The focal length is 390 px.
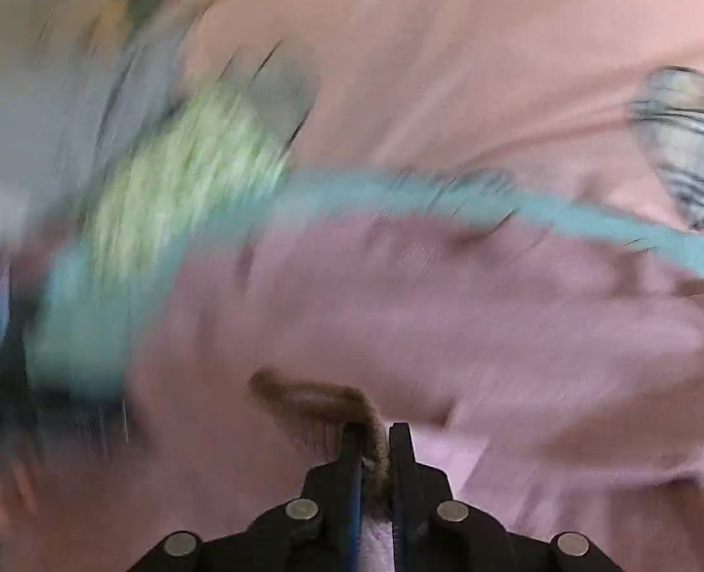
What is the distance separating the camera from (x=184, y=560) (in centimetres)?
5.6

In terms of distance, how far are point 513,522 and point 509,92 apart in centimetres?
36.0

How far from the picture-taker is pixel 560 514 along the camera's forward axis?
146 millimetres

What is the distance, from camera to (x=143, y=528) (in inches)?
6.16

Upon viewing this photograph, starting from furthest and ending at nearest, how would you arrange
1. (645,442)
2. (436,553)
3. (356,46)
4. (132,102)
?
(132,102) > (356,46) > (645,442) > (436,553)

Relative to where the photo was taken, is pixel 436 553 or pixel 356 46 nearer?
pixel 436 553

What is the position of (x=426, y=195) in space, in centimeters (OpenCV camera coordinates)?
(7.7, -9.8, 40.8)

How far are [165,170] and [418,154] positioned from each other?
1.265ft

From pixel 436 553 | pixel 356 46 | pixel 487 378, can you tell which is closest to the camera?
pixel 436 553

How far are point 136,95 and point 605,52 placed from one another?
68.9cm

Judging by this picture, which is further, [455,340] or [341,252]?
[341,252]

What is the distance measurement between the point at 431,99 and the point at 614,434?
0.354 metres

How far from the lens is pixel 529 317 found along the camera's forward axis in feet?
0.771

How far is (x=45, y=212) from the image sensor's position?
47.5 cm

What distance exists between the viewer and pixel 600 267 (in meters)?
0.253

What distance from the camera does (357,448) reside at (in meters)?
0.098

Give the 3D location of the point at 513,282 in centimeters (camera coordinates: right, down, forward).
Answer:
(11.2, -0.4, 26.0)

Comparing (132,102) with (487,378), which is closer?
(487,378)

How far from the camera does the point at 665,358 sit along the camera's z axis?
7.15 inches

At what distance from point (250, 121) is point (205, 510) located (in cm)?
52.8

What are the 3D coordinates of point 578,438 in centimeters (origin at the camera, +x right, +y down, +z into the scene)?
(11.7, 7.5, 16.8)

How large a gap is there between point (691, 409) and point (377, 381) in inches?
7.34

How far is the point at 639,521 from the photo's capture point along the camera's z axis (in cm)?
12.6
